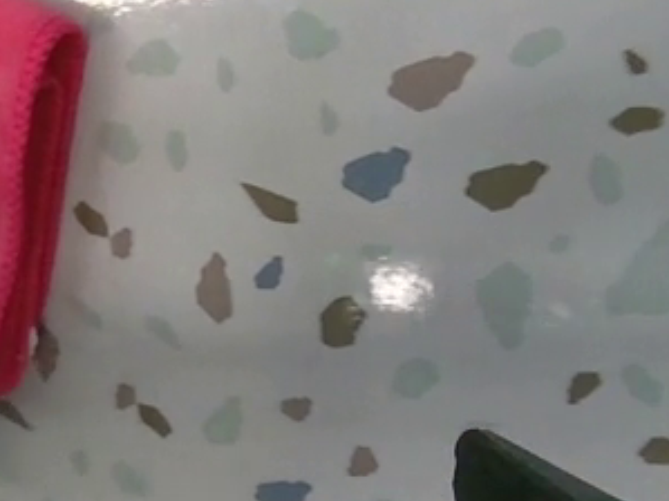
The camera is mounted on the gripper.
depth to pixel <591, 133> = 21.3 cm
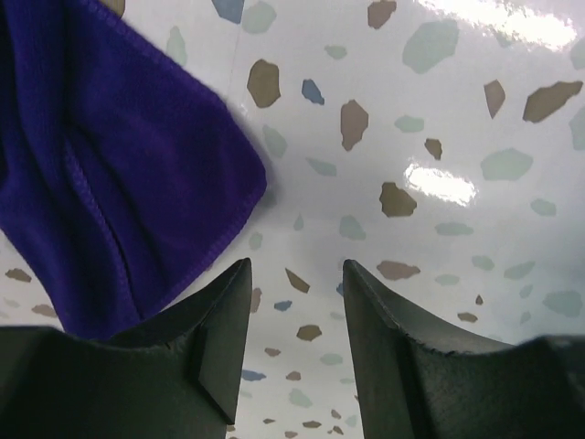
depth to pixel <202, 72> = 15.2 cm
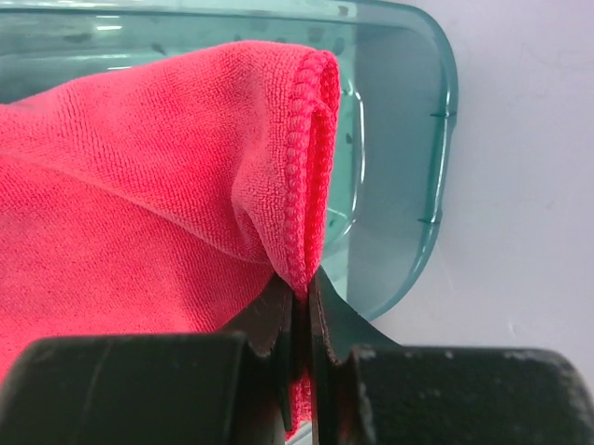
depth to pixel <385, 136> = 34.8 cm
